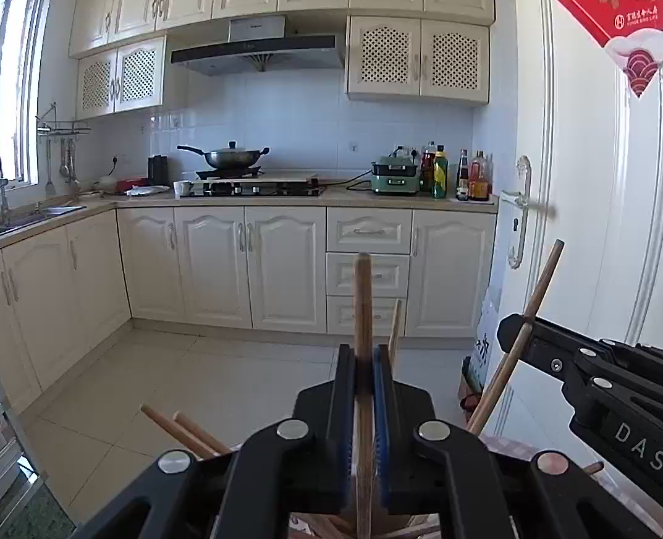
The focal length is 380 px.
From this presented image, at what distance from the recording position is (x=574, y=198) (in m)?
0.563

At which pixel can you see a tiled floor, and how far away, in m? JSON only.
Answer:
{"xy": [212, 374], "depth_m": 1.703}

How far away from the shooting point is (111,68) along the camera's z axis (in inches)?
74.04

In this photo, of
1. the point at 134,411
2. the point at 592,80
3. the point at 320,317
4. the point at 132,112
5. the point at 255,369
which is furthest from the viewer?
the point at 132,112

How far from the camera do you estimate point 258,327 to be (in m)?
2.007

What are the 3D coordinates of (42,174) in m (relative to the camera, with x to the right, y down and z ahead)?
(-1.787, -0.557, 1.794)

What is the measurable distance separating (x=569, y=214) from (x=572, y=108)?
0.194m

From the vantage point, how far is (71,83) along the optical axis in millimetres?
1874

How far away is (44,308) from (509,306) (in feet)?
5.825

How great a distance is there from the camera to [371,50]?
172.7cm

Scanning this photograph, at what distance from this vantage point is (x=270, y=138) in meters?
2.188

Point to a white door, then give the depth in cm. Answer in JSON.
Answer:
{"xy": [638, 226], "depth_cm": 40.0}

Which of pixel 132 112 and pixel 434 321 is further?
pixel 132 112

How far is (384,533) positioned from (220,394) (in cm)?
149.9

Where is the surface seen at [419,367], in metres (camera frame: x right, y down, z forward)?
(0.411, 0.467, 1.744)

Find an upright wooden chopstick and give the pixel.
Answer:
(361, 313)

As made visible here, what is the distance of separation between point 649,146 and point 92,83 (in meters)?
2.746

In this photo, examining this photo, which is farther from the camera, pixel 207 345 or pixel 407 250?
pixel 207 345

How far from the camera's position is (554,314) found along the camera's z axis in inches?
25.13

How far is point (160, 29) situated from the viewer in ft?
5.564
